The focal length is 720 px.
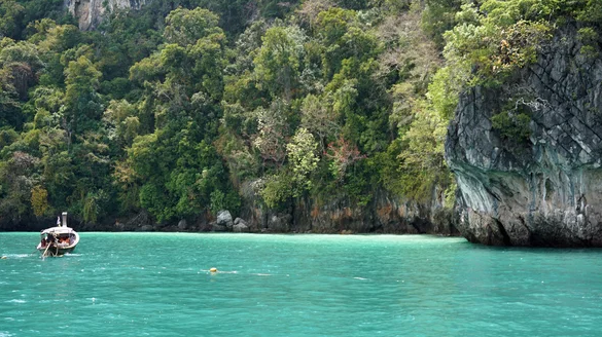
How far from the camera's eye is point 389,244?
32241 millimetres

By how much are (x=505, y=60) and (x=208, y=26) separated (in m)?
34.8

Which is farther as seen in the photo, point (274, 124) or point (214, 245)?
point (274, 124)

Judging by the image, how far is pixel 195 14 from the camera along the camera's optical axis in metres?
57.5

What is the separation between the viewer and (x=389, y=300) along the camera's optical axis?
1494 cm

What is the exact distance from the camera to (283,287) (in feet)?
56.3

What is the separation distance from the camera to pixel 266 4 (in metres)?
58.4

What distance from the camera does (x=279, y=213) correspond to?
47.2 metres

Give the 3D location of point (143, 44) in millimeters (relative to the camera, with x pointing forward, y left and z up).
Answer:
(62022, 13633, 10737)

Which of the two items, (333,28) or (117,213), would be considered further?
(117,213)

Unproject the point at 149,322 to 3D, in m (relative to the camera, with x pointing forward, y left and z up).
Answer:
(12.97, 2.74, -2.78)

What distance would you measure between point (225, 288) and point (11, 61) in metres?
50.8

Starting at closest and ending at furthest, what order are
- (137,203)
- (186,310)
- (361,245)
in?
(186,310)
(361,245)
(137,203)

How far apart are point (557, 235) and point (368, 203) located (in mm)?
16988

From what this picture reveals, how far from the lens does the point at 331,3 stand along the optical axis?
51.1 meters

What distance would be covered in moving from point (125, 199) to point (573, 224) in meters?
36.0

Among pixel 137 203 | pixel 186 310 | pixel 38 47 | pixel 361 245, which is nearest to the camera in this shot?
pixel 186 310

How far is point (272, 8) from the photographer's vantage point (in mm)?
57589

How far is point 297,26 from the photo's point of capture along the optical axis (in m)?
51.6

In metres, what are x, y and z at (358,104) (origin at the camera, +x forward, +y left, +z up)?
(43.38, -3.49, 3.89)

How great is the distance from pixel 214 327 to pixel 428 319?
151 inches

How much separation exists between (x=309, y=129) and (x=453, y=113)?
52.8 feet

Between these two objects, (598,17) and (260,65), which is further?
(260,65)
